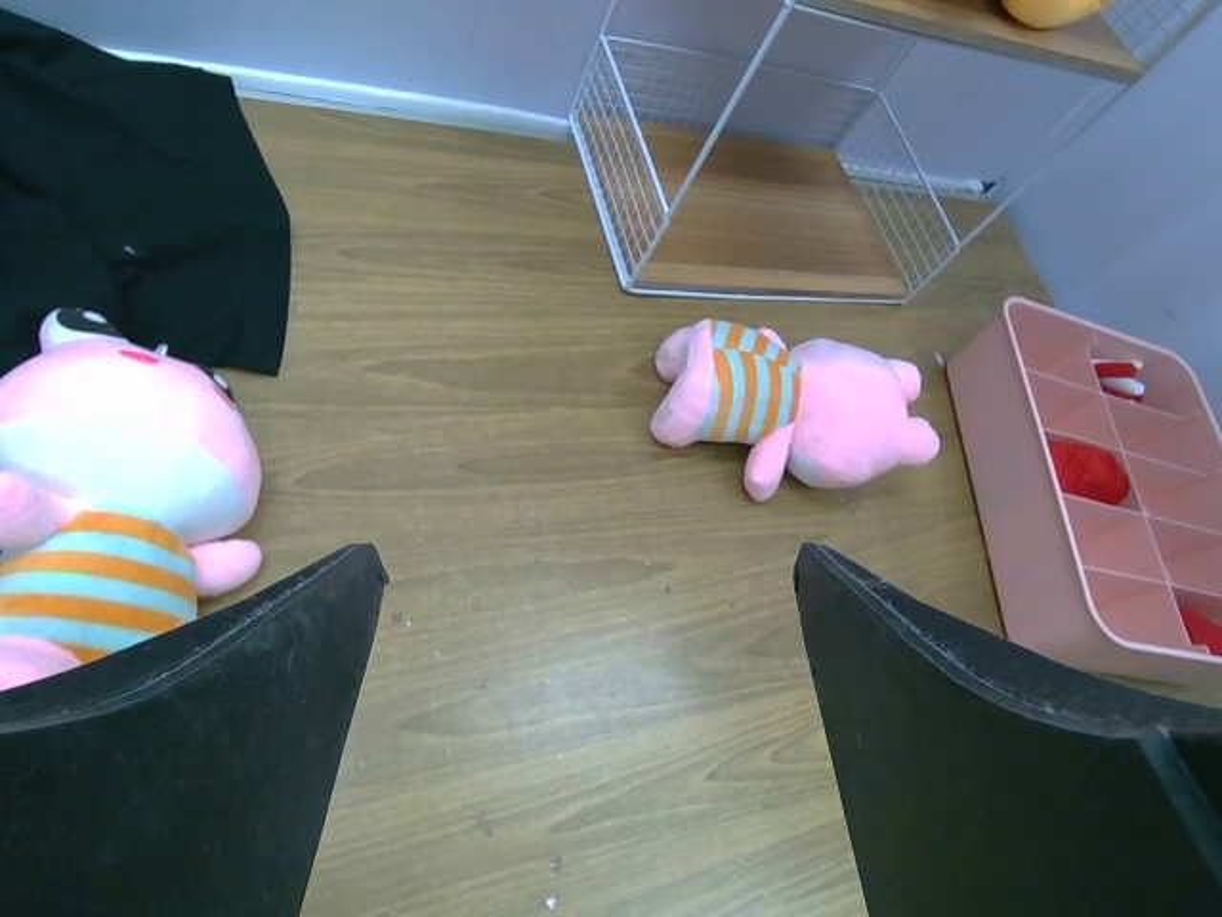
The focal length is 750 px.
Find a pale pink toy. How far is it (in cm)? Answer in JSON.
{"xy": [821, 405], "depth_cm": 50.7}
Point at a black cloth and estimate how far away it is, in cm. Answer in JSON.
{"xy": [142, 205], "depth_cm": 45.5}
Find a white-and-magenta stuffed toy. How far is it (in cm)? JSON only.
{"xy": [128, 457], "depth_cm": 32.0}
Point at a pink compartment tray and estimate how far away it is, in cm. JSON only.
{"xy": [1028, 390], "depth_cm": 58.5}
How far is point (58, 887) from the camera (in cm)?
6.8
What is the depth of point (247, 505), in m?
0.375
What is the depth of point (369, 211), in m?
0.532
